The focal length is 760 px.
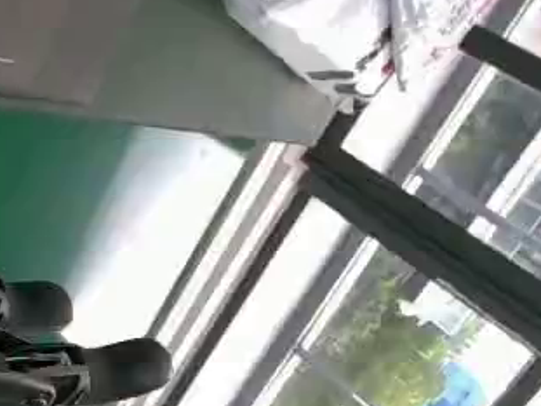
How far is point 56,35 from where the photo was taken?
0.305 meters

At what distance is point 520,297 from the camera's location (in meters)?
2.600

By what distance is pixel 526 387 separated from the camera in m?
2.572

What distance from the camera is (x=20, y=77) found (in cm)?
30.1

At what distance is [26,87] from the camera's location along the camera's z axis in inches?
12.19

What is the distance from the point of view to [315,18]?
42.8 centimetres

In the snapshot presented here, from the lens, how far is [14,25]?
0.281 metres

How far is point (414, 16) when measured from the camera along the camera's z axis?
0.479 m

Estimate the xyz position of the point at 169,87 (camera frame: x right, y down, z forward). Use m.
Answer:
(-0.060, -0.067, 0.438)

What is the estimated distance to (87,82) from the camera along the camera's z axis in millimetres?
343
